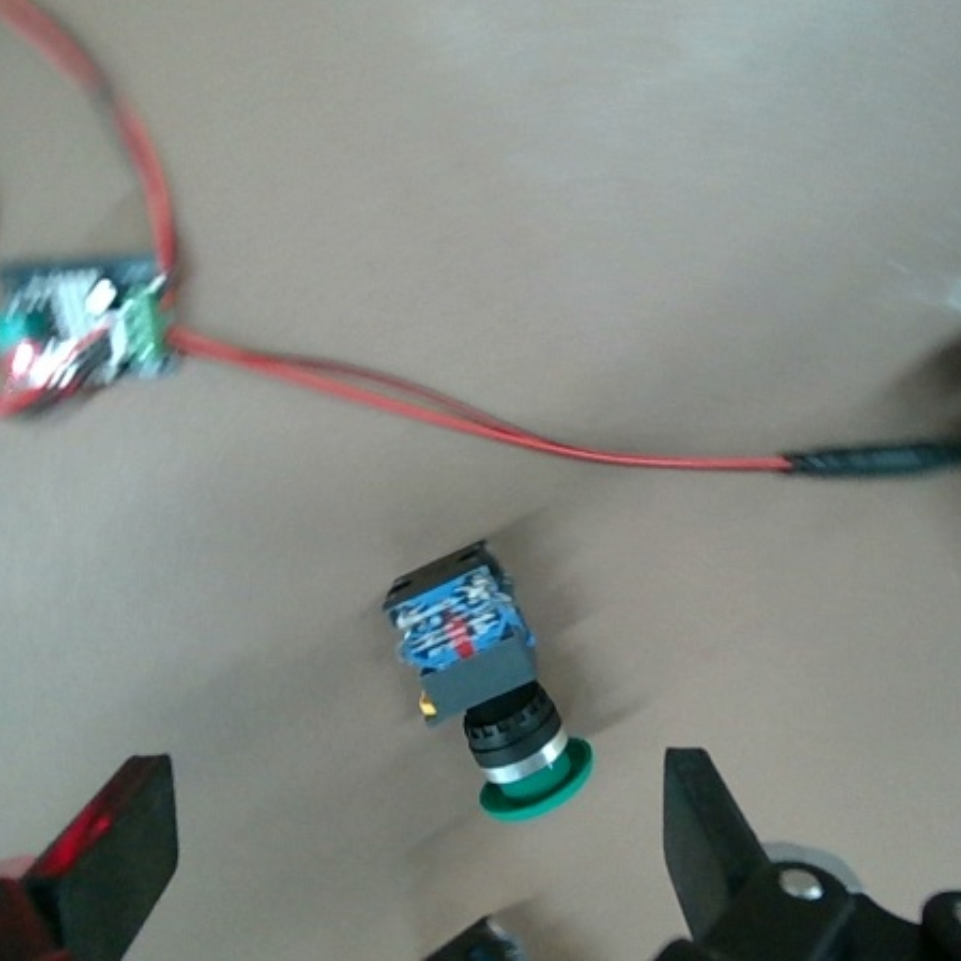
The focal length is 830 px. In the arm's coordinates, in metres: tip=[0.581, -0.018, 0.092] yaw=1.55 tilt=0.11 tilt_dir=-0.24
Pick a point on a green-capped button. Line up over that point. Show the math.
Green-capped button: at (482, 673)
Where the gripper would land: (448, 619)
Offset right in the image ≈ 0.009 m
Offset up in the image ≈ -0.017 m
Image right, in the arm's axes = (cos(yaw), sin(yaw)) = (cos(1.55), sin(1.55)) = (0.021, 1.000)
Image up, in the arm's axes = (-sin(yaw), cos(yaw)) = (-1.000, 0.021)
Move = offset right × image right + offset up × image up = 0.009 × (0.021, 1.000) + (-0.017) × (-1.000, 0.021) = (0.017, 0.009) m
New position = tip + move = (0.581, -0.018) + (0.017, 0.009) = (0.598, -0.009) m
Length of the move = √(0.017² + 0.009²) = 0.019 m
Already lined up (within 0.02 m)? 0.019 < 0.02, so yes
